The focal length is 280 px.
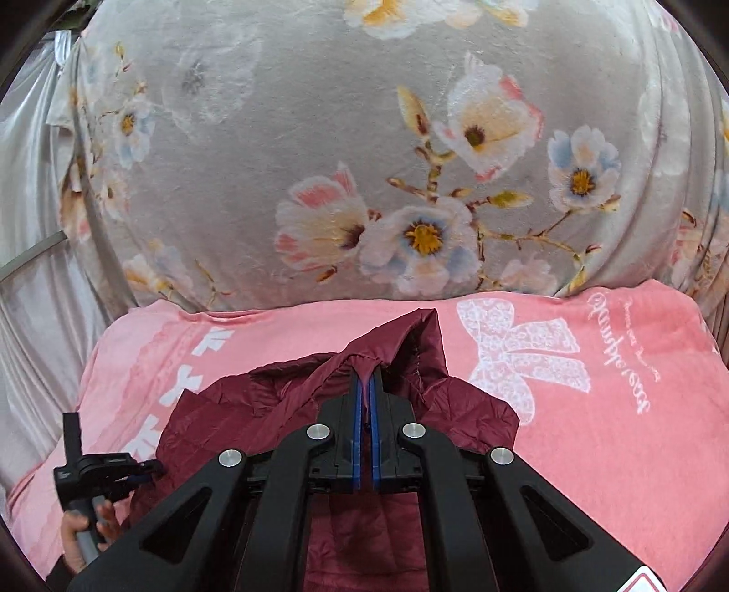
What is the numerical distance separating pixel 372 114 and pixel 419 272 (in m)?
0.29

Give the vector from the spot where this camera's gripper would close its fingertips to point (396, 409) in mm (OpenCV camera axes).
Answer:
(9, 0, -35)

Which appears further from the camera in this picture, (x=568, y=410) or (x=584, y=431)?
(x=568, y=410)

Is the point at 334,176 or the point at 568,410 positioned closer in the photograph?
the point at 568,410

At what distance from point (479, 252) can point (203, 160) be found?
0.51m

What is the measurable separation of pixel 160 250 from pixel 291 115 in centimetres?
44.9

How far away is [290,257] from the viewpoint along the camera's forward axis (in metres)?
0.50

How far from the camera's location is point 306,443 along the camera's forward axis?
0.07 metres

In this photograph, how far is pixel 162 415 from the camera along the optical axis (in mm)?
412

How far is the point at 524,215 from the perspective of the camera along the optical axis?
402 mm

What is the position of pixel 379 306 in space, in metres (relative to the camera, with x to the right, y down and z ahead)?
(0.025, 0.002, 0.548)

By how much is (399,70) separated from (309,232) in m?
0.30

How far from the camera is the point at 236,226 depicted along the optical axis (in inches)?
17.98

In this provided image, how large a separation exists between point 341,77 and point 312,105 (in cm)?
5.9

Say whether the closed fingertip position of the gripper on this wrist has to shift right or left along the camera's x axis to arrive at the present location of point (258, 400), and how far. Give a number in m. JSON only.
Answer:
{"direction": "left", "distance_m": 0.168}

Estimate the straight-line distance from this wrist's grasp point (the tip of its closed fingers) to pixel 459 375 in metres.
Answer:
0.30

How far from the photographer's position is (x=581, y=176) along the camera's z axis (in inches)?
12.95

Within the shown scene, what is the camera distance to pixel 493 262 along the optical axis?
1.559ft

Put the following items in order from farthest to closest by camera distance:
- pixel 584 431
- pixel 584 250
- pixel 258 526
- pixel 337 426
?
pixel 584 250 > pixel 584 431 > pixel 337 426 > pixel 258 526

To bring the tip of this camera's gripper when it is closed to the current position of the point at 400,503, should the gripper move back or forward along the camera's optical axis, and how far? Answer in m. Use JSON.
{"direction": "forward", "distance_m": 0.100}

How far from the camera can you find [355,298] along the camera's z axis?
57.4 cm

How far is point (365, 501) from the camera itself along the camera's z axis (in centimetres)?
24.0

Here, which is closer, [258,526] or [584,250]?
[258,526]

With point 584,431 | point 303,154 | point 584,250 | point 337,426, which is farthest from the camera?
point 584,250

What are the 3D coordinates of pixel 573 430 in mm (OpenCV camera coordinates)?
(258, 157, 258)

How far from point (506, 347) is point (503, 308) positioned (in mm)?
95

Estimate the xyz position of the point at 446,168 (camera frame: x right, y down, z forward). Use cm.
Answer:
(11.8, -20.4, 37.4)
